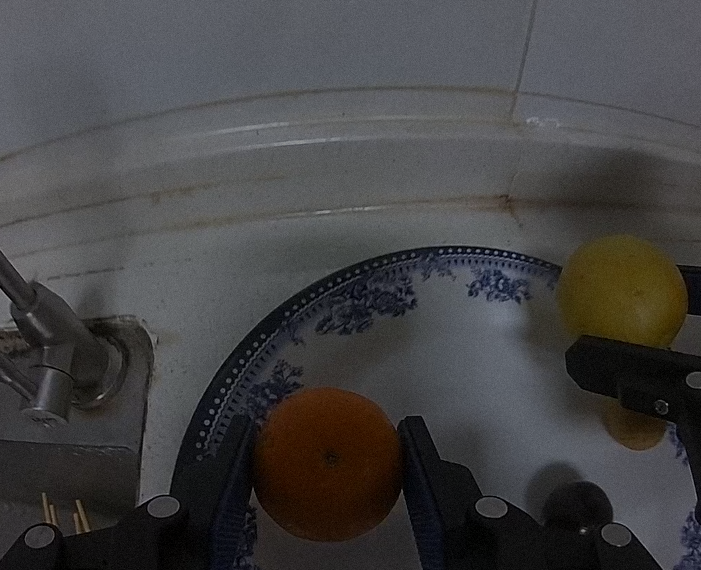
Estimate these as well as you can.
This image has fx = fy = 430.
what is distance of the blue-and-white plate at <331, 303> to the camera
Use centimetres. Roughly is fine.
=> about 17 centimetres
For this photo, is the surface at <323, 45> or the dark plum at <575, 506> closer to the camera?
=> the dark plum at <575, 506>
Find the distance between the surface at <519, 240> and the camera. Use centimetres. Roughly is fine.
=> about 21 centimetres
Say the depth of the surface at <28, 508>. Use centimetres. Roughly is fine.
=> about 13 centimetres
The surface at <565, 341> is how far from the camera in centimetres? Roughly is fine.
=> about 16 centimetres
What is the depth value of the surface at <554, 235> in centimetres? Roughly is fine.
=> about 21 centimetres
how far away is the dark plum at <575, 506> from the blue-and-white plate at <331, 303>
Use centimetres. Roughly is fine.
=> about 11 centimetres
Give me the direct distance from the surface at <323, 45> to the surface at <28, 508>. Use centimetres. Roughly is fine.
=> about 24 centimetres
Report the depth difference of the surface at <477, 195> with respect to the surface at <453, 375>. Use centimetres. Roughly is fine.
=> about 6 centimetres
